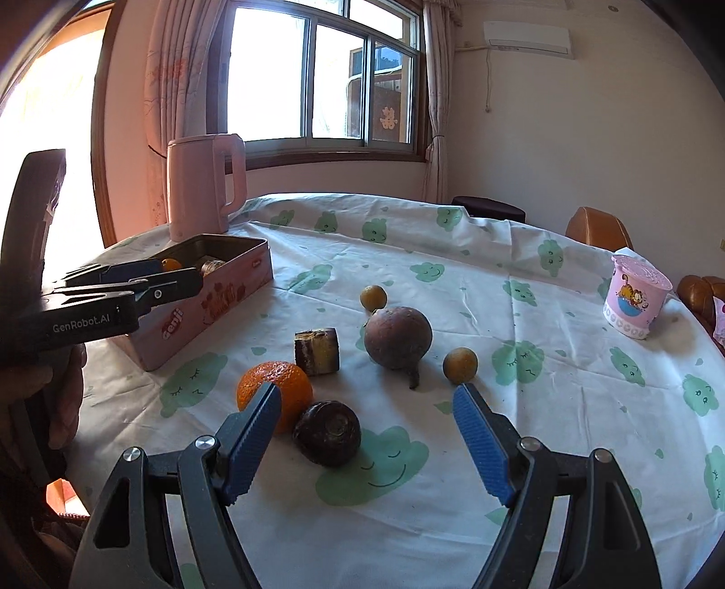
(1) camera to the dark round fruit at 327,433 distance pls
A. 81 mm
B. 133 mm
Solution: B
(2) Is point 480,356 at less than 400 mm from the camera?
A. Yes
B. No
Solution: A
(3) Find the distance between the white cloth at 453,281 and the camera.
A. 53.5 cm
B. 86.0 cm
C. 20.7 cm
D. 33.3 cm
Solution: D
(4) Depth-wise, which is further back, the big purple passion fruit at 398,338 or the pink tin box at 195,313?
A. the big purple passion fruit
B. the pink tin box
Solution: B
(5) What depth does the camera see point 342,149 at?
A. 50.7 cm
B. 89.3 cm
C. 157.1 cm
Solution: C
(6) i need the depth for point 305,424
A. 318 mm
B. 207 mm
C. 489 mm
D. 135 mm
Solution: D
